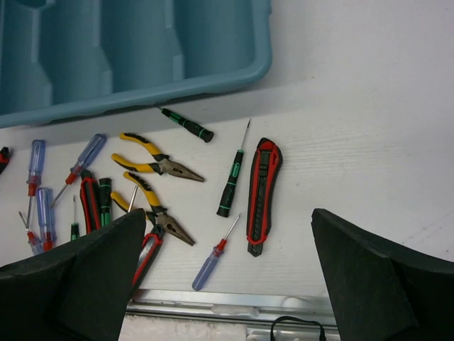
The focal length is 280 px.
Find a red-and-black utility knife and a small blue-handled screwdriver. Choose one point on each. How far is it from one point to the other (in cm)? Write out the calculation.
Red-and-black utility knife: at (267, 163), depth ≈ 37.3 cm
Small blue-handled screwdriver: at (210, 263), depth ≈ 39.1 cm
Offset in the image plane ≈ 16.0 cm
Depth offset = 39.1 - 37.3 = 1.8 cm
Straight-line distance = √(offset in the image plane² + depth offset²) = √(16.0² + 1.8²) = 16.1 cm
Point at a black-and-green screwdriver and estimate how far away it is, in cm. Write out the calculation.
Position in the image: (229, 191)
Opposite edges: (222, 216), (250, 123)
Size in the image = √((250 - 222)² + (216 - 123)²) = 97 px
Real size ≈ 14.0 cm
Depth = focal length · real size / size in the image = 280 · 14.0 / 97 = 40.4 cm
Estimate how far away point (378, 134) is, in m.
0.357
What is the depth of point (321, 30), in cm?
39.1
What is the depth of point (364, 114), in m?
0.364
